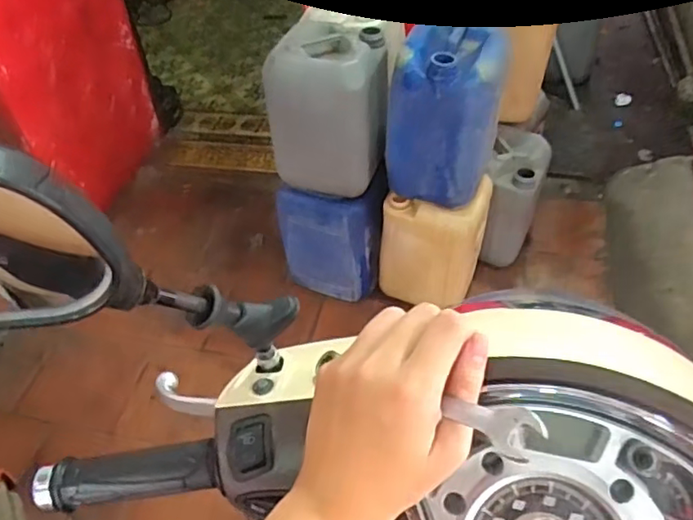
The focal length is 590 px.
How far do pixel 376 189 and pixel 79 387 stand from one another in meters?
1.023

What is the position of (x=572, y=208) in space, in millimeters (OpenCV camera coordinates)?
(778, -176, 2032)

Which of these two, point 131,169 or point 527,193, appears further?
point 131,169

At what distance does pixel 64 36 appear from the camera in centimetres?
190.6

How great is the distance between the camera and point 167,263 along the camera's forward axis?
1.946 metres

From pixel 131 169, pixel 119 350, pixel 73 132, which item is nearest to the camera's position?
pixel 119 350

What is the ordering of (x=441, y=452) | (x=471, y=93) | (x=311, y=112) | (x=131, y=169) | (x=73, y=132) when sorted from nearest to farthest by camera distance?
(x=441, y=452) < (x=471, y=93) < (x=311, y=112) < (x=73, y=132) < (x=131, y=169)

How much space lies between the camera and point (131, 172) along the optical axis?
2379 millimetres

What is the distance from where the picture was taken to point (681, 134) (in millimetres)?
2449

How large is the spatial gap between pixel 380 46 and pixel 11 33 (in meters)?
1.087

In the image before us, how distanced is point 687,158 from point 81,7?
2238 mm

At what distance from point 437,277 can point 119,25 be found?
1.497m

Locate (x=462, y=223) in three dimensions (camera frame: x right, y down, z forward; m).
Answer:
(0.301, -0.094, 1.526)

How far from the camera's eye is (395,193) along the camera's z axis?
1609 mm

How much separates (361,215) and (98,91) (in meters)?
1.140

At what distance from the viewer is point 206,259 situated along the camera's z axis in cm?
198.2

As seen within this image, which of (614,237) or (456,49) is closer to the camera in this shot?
(456,49)

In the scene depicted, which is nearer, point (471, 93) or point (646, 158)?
point (471, 93)

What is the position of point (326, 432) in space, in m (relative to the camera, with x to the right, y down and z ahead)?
(-0.011, 0.095, 0.325)

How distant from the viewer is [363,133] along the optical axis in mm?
1432

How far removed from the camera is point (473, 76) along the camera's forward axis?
1.278 m

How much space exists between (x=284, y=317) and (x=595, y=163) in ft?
7.702

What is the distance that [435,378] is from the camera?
0.986 feet
